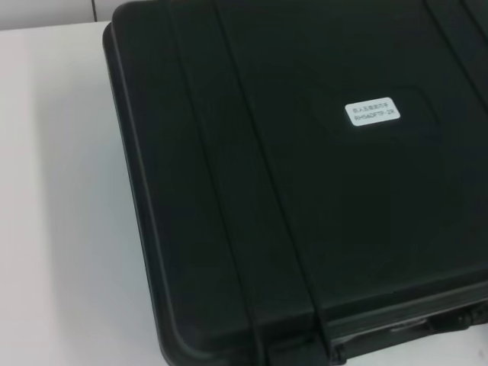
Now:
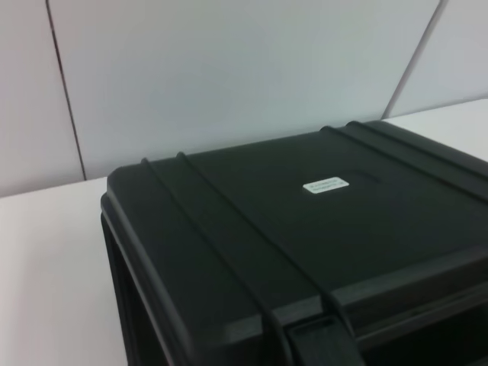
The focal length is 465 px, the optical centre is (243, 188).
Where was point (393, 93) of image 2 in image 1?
out of view
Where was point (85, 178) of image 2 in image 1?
[95, 18]
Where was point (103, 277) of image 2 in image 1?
[112, 132]
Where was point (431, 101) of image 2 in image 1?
out of view
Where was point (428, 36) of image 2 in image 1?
out of view
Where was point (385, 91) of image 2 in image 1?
out of view
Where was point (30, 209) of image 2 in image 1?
[30, 46]
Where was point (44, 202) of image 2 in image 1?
[46, 40]
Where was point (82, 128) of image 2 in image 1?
out of view
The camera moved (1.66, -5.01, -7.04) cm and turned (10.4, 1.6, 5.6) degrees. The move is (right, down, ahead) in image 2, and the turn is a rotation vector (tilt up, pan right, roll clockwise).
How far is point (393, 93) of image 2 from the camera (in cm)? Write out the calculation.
In image 1: out of view, so can't triangulate
Depth ≈ 61.0 cm
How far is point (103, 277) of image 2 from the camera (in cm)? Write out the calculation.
In image 1: (112, 132)
Lens distortion: small
Corrected for the turn = (112, 132) rotated by (-10.4, -1.6, -5.6) degrees = (98, 230)
Shift in y = 230 − 277 = -47 px
Pixels from centre = 230 − 188 = 42 px
Depth = (focal length × move down − pixels from centre × move ahead) / shift = (465 × (-5.01) − 42 × (-7.04)) / (-47) = (-2329.65 − (-295.68)) / (-47) = -2033.97 / (-47) = 43.3 cm
